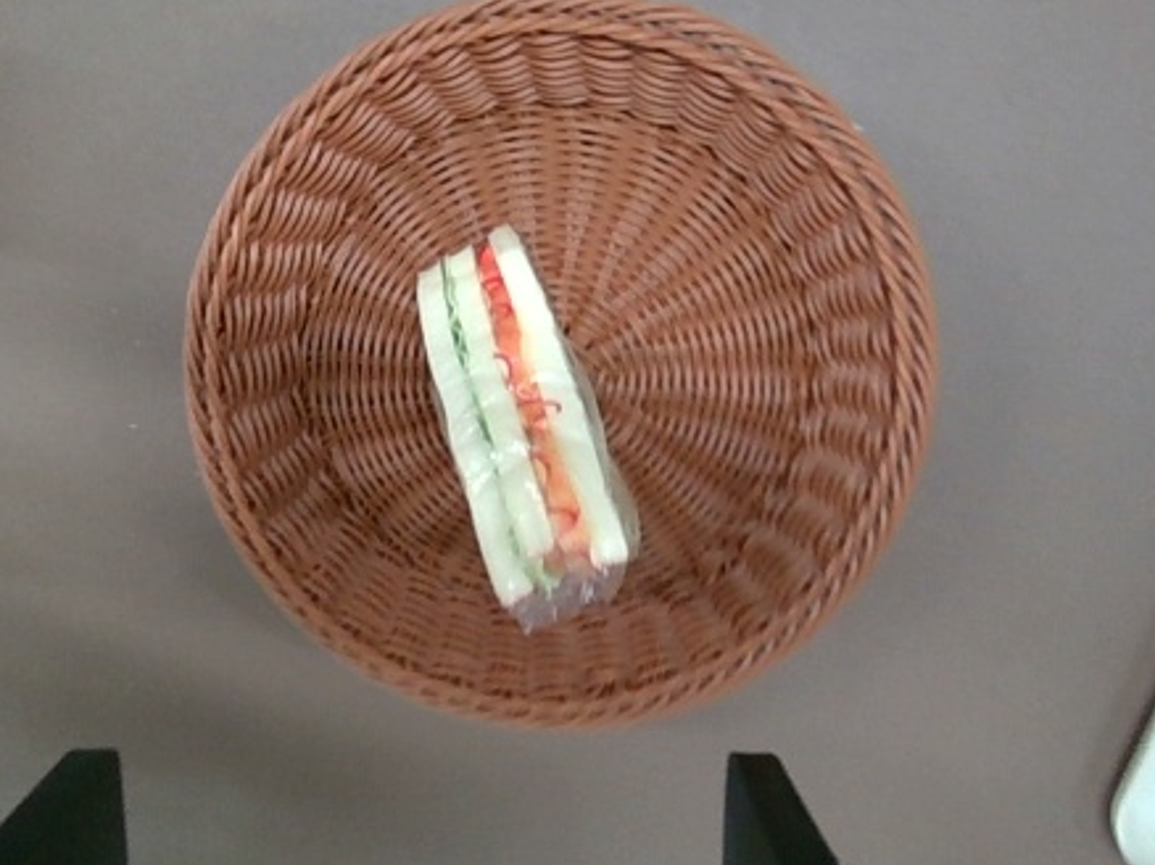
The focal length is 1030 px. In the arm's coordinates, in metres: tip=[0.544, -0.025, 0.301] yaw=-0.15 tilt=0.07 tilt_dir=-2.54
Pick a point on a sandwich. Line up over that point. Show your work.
Sandwich: at (520, 433)
Where the gripper would land: (499, 468)
Gap right in the picture ≈ 0.008 m
Gap up in the picture ≈ 0.010 m
Picture right, in the arm's axes = (cos(yaw), sin(yaw)) = (cos(-0.15), sin(-0.15)) = (0.989, -0.149)
Picture up, in the arm's axes = (-sin(yaw), cos(yaw)) = (0.149, 0.989)
Move = gap right × picture right + gap up × picture up = 0.008 × (0.989, -0.149) + 0.010 × (0.149, 0.989) = (0.009, 0.009) m
Goal = tip + move = (0.544, -0.025) + (0.009, 0.009) = (0.553, -0.016) m
Distance to move = √(0.009² + 0.009²) = 0.013 m
Lined up to begin with (within 0.02 m)? 0.013 < 0.02, so yes
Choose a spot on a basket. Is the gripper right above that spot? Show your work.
Basket: at (763, 188)
Where the gripper would land: (499, 468)
Gap right in the picture ≈ 0.104 m
Gap up in the picture ≈ 0.096 m
Picture right, in the arm's axes = (cos(yaw), sin(yaw)) = (cos(-0.15), sin(-0.15)) = (0.989, -0.149)
Picture up, in the arm's axes = (-sin(yaw), cos(yaw)) = (0.149, 0.989)
Move = gap right × picture right + gap up × picture up = 0.104 × (0.989, -0.149) + 0.096 × (0.149, 0.989) = (0.117, 0.079) m
Goal = tip + move = (0.544, -0.025) + (0.117, 0.079) = (0.661, 0.054) m
Distance to move = √(0.117² + 0.079²) = 0.141 m
Lined up (within 0.02 m)? 0.141 ≥ 0.02, so no
